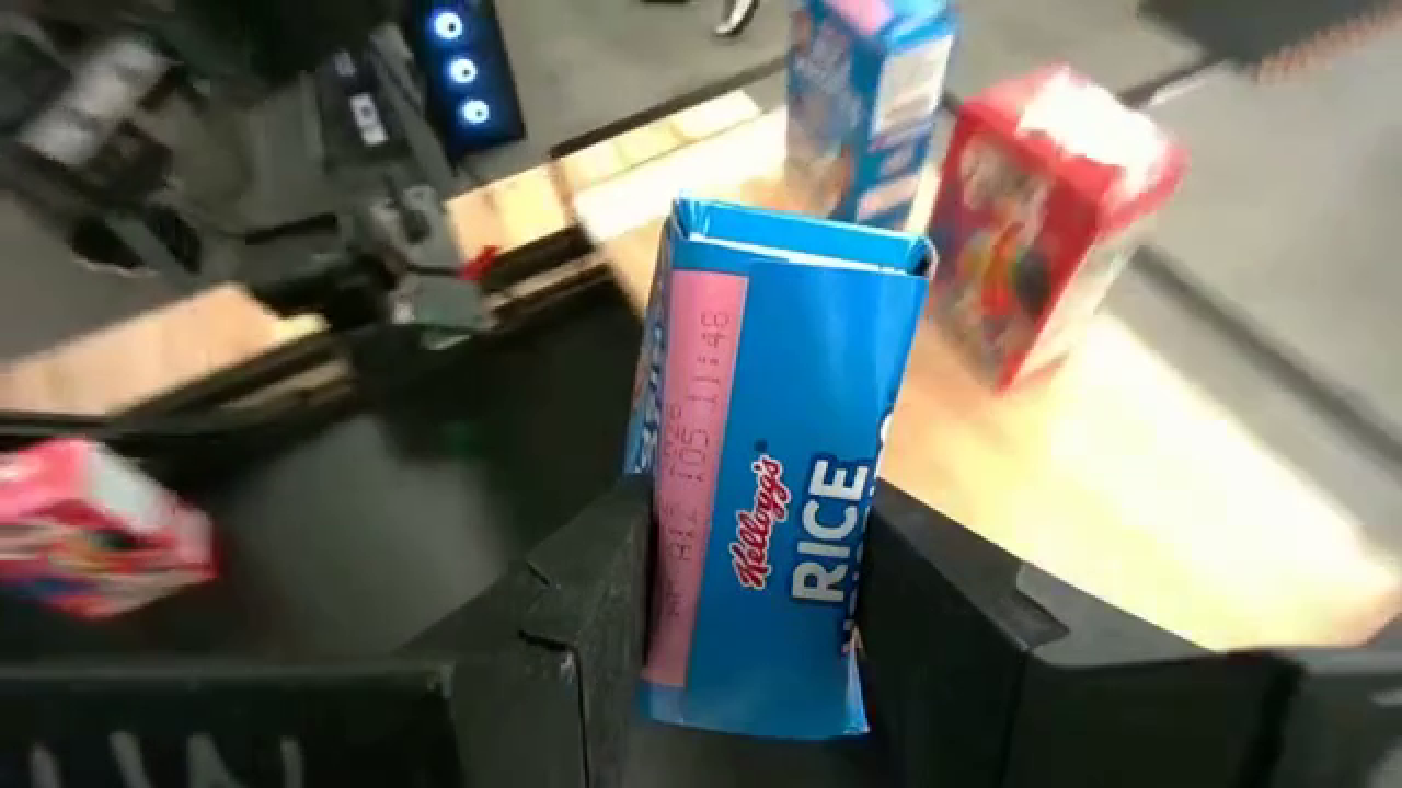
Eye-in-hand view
> If this image were displayed normally, would the red box at column 1063, row 165 show up on the right or left half?
right
> If the photo were rotated a quarter turn counterclockwise, would the red box at column 1063, row 165 end up nearer the top or bottom?
top
